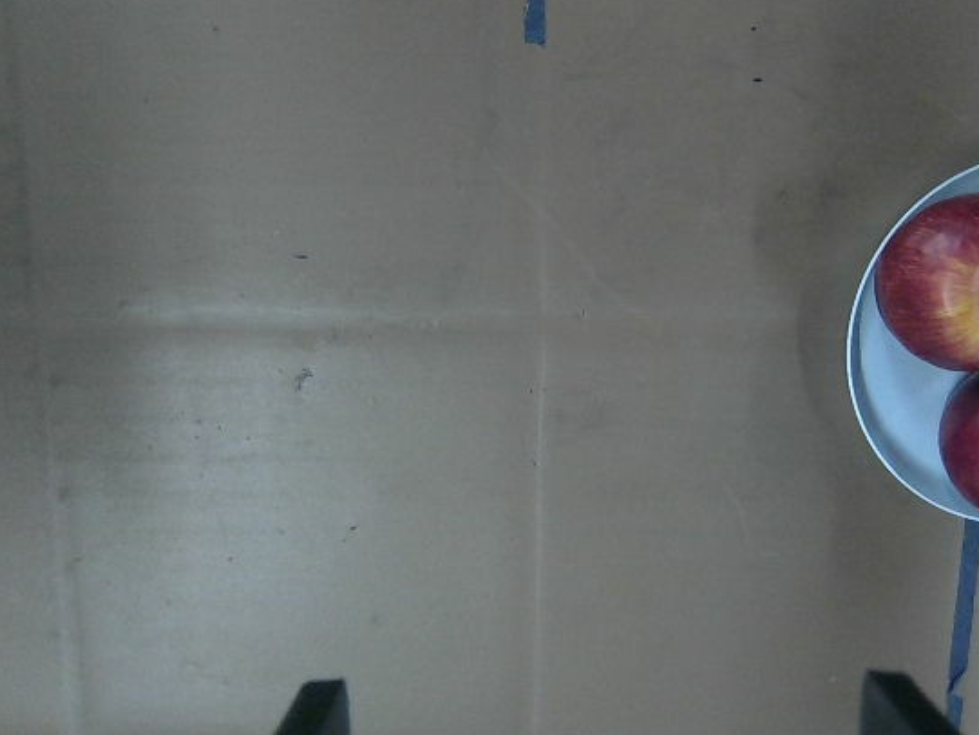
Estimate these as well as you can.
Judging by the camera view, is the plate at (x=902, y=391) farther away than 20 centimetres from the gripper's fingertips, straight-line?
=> yep
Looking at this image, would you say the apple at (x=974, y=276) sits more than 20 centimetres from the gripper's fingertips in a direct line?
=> yep
